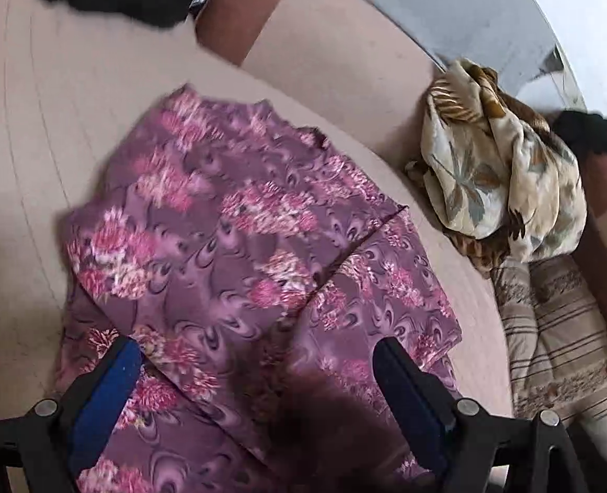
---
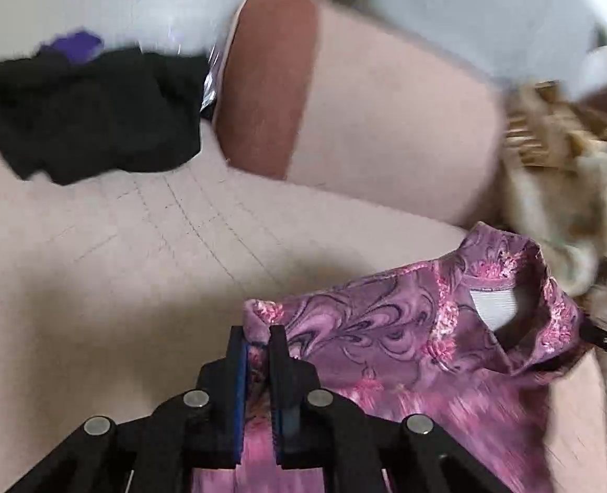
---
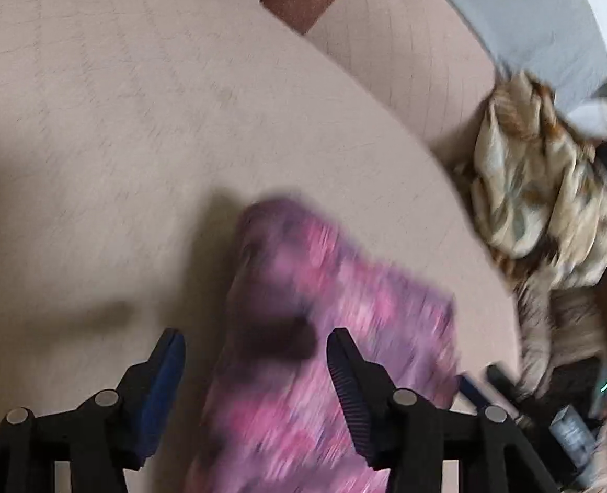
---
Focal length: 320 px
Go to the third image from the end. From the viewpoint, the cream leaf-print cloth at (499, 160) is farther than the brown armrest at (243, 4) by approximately 13.3cm.
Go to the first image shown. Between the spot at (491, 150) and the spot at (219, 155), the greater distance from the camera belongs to the spot at (491, 150).
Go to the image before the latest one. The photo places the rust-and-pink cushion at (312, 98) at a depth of 34.8cm.
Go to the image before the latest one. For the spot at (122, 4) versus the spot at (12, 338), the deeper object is the spot at (122, 4).
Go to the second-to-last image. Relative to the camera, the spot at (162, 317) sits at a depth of 22.5cm.
